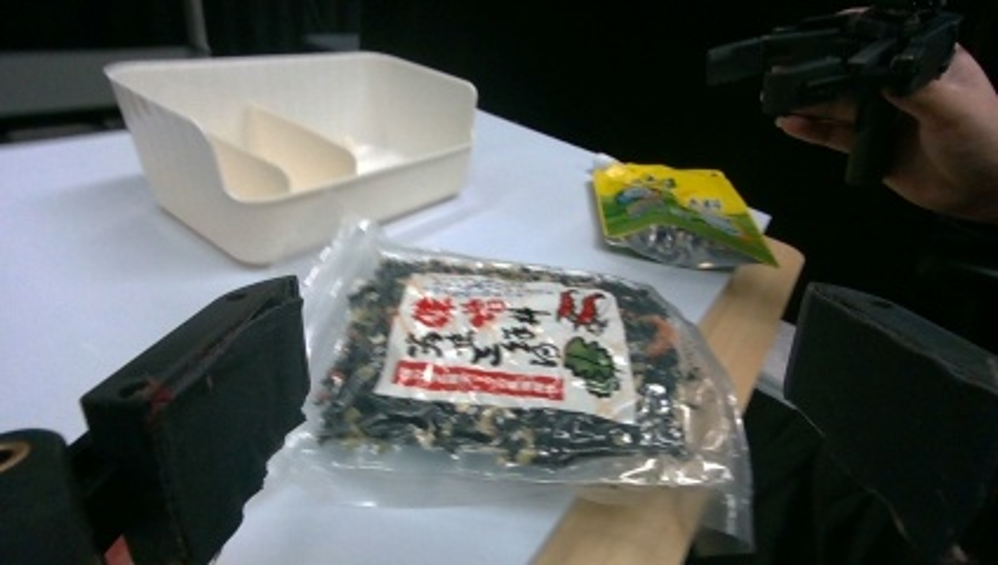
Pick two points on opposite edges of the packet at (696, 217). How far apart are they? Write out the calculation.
True span: about 14.3 cm
Opposite edges: (600, 209), (754, 223)
Apparent span = sqrt((754 - 600)^2 + (223 - 209)^2) = 155 px
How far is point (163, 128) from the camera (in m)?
0.293
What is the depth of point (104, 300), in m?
0.275
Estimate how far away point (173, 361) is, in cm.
6.1
